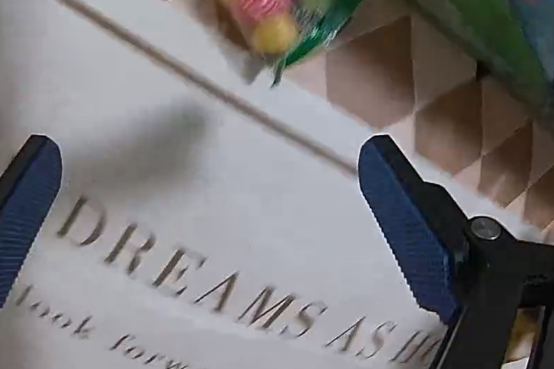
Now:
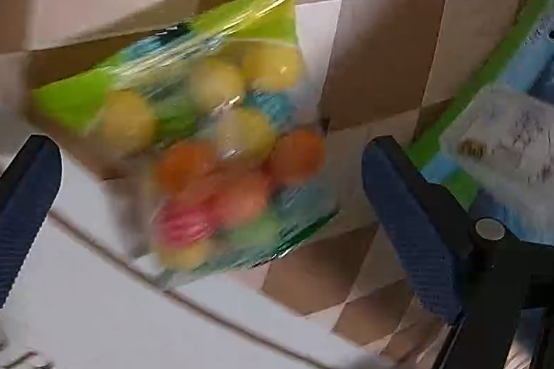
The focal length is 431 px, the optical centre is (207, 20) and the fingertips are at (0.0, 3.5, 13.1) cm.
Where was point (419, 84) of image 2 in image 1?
out of view
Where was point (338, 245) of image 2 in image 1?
[377, 44]
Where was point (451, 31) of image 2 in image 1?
out of view
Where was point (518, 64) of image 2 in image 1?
out of view
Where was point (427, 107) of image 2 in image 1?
out of view
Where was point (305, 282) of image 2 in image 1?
[363, 93]
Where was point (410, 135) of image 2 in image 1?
out of view
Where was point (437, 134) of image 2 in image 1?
out of view
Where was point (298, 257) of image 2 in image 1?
[347, 61]
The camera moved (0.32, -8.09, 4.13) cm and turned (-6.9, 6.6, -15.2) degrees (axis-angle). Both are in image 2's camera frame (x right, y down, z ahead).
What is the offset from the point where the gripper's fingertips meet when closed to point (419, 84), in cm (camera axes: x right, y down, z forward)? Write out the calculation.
In image 1: out of view, so can't triangulate
Estimated depth ~ 13.7 cm
Right of the camera ~ 7.4 cm
Down from the camera ~ 2.3 cm
Offset = (right, down, depth) - fingertips = (7.4, 2.3, 13.7) - (0.0, 3.5, 13.1) = (7.4, -1.2, 0.6) cm
If I closed now, would that point be between the fingertips? no
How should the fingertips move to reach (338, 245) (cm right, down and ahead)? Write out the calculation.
In image 1: (377, 44)
Lens distortion: too large to triangulate
Estimated depth ~ 13.9 cm
Right of the camera ~ 4.9 cm
Down from the camera ~ 8.4 cm
Offset = (right, down, depth) - fingertips = (4.9, 8.4, 13.9) - (0.0, 3.5, 13.1) = (4.9, 4.9, 0.8) cm
If I closed now, would that point be between the fingertips? no
